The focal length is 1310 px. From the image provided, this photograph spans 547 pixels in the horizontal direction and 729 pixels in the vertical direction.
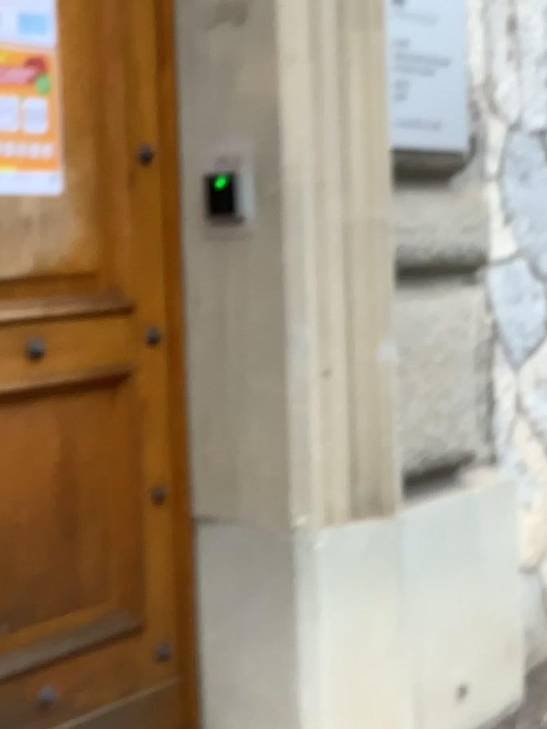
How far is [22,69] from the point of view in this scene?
2605mm

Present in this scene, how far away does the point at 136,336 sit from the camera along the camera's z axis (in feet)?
9.42

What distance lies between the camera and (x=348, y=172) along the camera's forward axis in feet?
9.18

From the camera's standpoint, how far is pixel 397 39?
3.02 meters

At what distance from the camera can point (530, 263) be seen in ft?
12.3

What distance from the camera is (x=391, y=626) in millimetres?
3033

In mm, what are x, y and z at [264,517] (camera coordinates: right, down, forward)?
(-21, 327, 2844)

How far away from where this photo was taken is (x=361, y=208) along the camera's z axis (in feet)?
9.24

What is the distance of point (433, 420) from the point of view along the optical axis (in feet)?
10.7

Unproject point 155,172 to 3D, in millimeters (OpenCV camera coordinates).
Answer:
(-263, -427, 2877)

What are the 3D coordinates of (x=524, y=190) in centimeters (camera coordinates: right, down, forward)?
(71, -49, 372)

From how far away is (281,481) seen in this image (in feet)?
9.13
